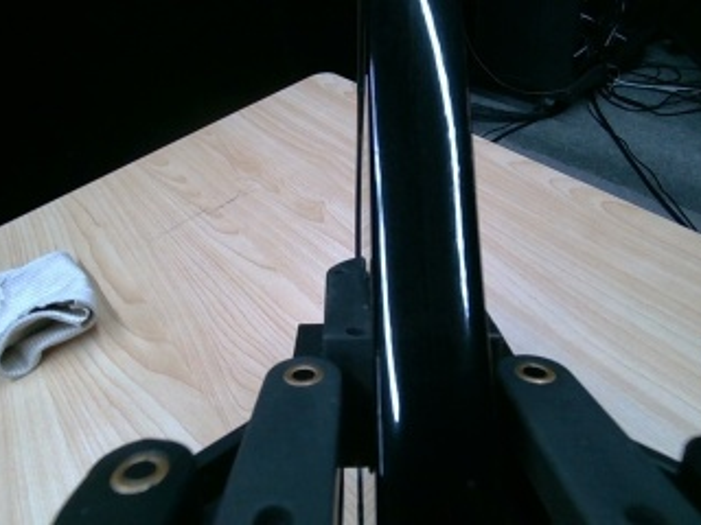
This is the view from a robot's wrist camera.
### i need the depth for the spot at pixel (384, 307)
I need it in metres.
about 0.074 metres

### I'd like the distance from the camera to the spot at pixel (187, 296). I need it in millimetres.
about 378 millimetres

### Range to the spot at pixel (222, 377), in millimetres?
about 319 millimetres

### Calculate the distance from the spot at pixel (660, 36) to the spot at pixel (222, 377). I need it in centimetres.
about 216.0 centimetres

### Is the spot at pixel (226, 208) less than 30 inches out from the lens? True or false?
true

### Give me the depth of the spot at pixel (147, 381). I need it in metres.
about 0.326 metres

